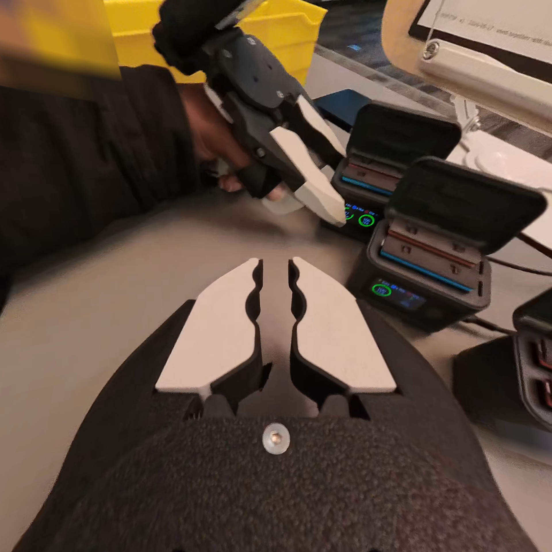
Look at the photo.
The distance from the camera to the sheet at (494, 17) is 6.8 in.
The actual distance between the dark sleeve at (74, 149) and the surface at (401, 200) is close to 8.3 in.
Between the dark sleeve at (74, 149) and the yellow bin at (268, 36), the one closer to the camera is the dark sleeve.
The scene depth at the surface at (401, 200) is 6.3 in.
